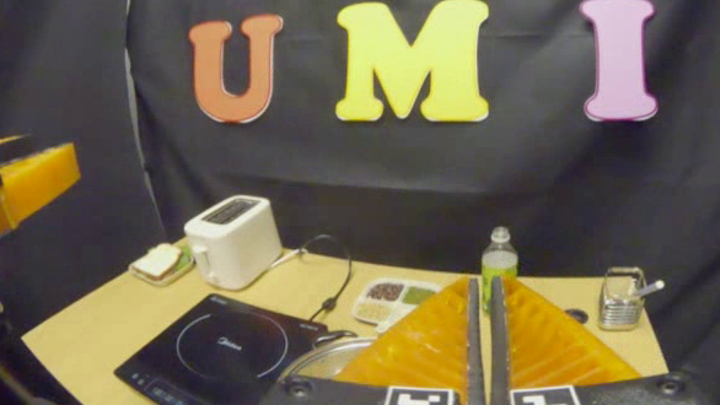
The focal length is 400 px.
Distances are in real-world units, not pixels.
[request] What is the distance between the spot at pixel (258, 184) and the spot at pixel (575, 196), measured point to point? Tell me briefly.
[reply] Roughly 79.5 centimeters.
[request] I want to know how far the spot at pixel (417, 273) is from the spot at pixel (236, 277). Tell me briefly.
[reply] roughly 39.2 centimeters
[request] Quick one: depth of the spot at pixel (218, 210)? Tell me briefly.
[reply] The depth is 87.2 centimeters.
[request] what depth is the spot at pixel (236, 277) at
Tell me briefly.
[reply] About 81.9 centimeters from the camera.
